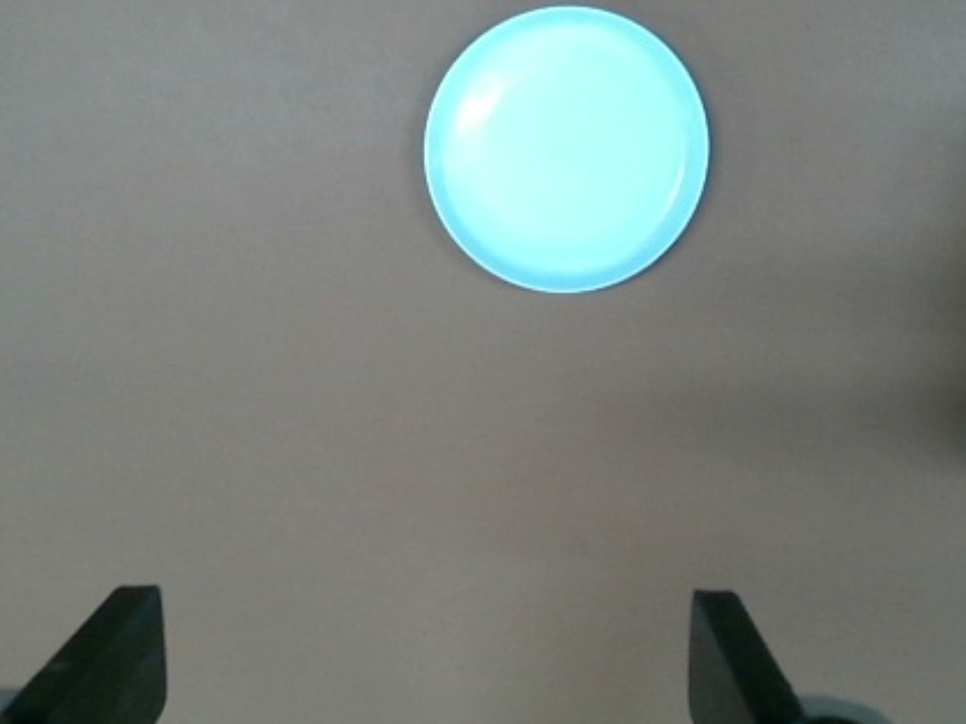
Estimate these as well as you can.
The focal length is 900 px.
The blue plate width?
[a] 8.6 centimetres
[b] 18.5 centimetres
[c] 40.1 centimetres
[b] 18.5 centimetres
Tell me the distance from the viewpoint to the blue plate.
[a] 20.3 centimetres
[b] 34.8 centimetres
[c] 59.6 centimetres
[d] 102.1 centimetres
[c] 59.6 centimetres
